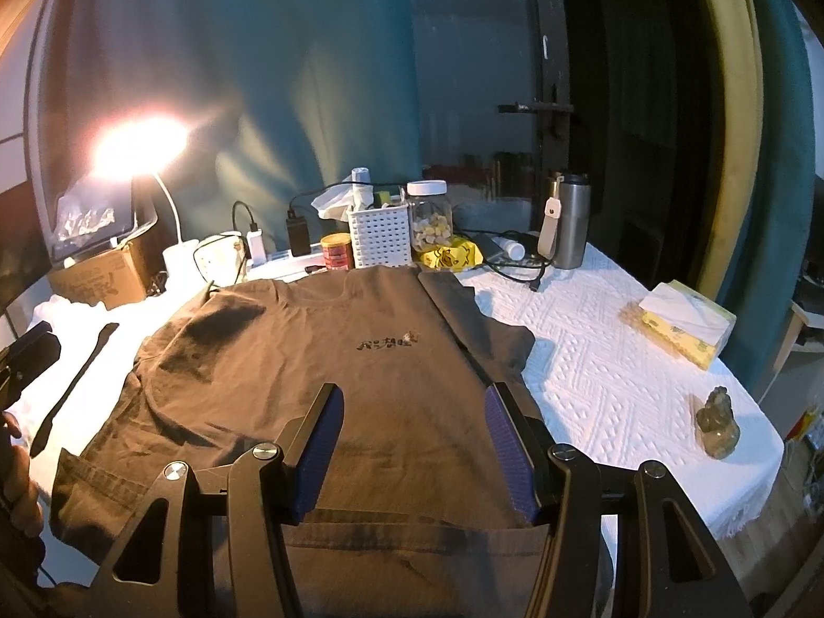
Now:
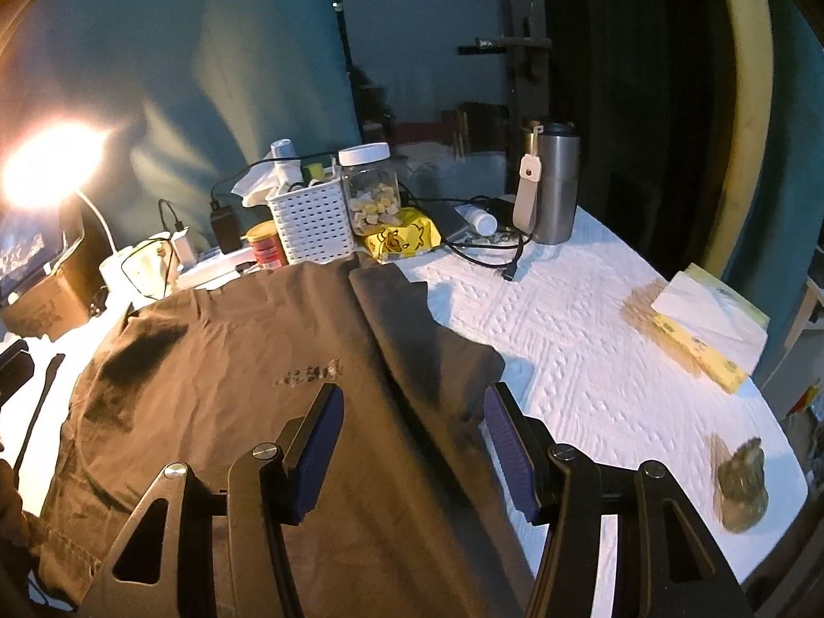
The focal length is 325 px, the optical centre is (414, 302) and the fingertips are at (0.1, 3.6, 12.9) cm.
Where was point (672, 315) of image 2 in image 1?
[655, 311]
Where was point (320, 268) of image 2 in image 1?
[393, 270]
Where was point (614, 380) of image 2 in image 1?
[612, 355]
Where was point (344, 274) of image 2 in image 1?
[414, 275]
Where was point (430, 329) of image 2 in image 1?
[480, 317]
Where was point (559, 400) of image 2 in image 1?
[573, 364]
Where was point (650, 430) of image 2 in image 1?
[640, 386]
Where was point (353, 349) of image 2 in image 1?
[426, 325]
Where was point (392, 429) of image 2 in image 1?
[461, 374]
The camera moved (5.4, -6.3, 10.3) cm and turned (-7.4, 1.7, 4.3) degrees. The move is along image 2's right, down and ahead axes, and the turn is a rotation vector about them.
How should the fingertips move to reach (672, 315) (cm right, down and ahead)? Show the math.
In image 1: (655, 311)
Lens distortion: too large to triangulate
Estimated depth ≈ 21.9 cm
Right of the camera ≈ 22.8 cm
Down from the camera ≈ 1.2 cm
Offset = (right, down, depth) - fingertips = (22.8, 1.2, 21.9) - (0.1, 3.6, 12.9) = (22.7, -2.4, 9.0) cm
Between the fingers? no
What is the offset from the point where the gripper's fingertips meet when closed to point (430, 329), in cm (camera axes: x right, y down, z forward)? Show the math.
In image 1: (480, 317)
Lens distortion: small
Corrected for the turn = (480, 317) rotated by (7.4, -1.7, -4.3) degrees = (470, 270)
Shift in y = 270 - 329 = -59 px
Pixels from centre = 270 - 302 = -32 px
Depth = (focal length · move down - pixels from centre · move ahead) / shift = (325 · (-6.3) - (-32) · 10.3) / (-59) = (-2047.5 - (-329.6)) / (-59) = -1717.9 / (-59) = 29.1 cm
Right of the camera = (x - centre x) · depth / focal length = (430 - 414) · 29.1 / 325 = 1.4 cm
Down from the camera = (y - centre y) · depth / focal length = (329 - 302) · 29.1 / 325 = 2.4 cm
Offset = (right, down, depth) - fingertips = (1.4, 2.4, 29.1) - (0.1, 3.6, 12.9) = (1.3, -1.2, 16.2) cm
Between the fingers? no
